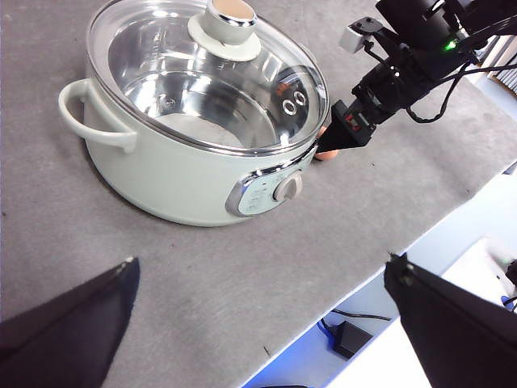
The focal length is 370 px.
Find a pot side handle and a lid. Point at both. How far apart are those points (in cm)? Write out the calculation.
Pot side handle: at (79, 89), depth ≈ 30.7 cm
Lid: at (211, 76), depth ≈ 44.9 cm
Difference across the image ≈ 10.5 cm
Depth difference = 44.9 - 30.7 = 14.2 cm
Total distance = √(difference across the image² + depth difference²) = √(10.5² + 14.2²) = 17.7 cm
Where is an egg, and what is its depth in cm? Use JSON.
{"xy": [327, 155], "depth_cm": 53.7}
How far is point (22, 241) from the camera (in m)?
0.334
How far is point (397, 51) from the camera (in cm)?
39.5
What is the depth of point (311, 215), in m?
0.476
